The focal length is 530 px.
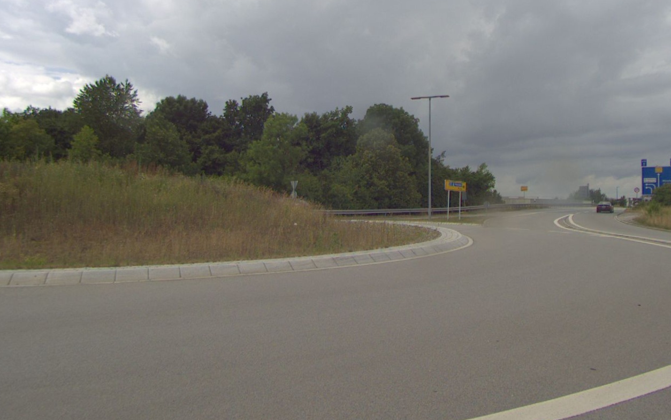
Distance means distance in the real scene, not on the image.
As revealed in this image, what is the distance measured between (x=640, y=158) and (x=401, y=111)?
30.9 meters

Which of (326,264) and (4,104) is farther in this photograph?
(4,104)

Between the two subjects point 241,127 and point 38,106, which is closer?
point 38,106

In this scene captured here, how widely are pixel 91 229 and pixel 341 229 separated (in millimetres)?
7729

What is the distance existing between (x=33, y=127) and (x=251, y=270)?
54.5 metres

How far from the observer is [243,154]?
5345cm

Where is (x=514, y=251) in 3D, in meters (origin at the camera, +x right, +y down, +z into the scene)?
(4.37, 0.96, 13.17)

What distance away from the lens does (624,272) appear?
1013 cm

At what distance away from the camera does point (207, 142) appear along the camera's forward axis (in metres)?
60.8

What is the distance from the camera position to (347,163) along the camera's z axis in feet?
171

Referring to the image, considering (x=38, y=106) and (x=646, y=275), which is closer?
(x=646, y=275)

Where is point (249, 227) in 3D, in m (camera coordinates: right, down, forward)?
(-2.62, 0.49, 15.88)

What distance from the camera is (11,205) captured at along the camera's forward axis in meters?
14.9

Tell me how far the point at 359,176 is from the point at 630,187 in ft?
134

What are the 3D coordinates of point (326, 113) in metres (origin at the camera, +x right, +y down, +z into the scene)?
(-1.09, -11.14, 62.92)

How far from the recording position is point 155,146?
47.6 m

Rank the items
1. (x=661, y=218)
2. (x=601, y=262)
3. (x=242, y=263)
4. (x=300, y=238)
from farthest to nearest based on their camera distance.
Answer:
(x=661, y=218) → (x=300, y=238) → (x=601, y=262) → (x=242, y=263)

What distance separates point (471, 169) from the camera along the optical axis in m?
69.6

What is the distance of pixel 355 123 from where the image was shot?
2765 inches

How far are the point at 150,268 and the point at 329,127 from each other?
54004mm

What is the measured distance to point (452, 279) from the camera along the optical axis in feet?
28.9

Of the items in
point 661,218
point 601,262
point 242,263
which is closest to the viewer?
point 242,263

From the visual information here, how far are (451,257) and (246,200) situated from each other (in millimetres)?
8839
